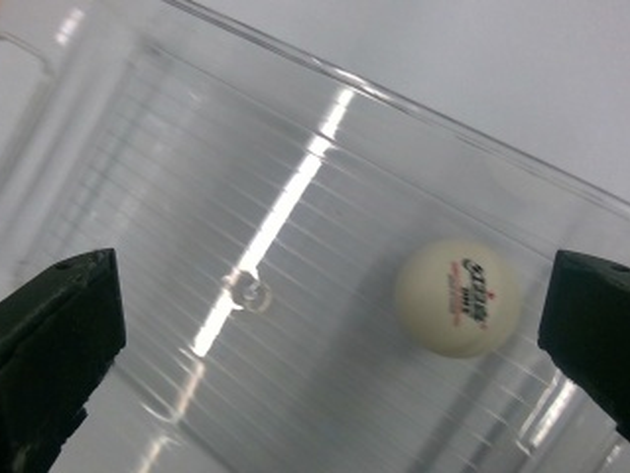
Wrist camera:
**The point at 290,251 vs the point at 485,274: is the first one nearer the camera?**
no

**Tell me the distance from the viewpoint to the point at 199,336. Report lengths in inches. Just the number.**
7.7

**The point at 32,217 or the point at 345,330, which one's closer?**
point at 345,330

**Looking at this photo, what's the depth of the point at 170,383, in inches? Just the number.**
7.8

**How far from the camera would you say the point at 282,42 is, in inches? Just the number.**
7.8

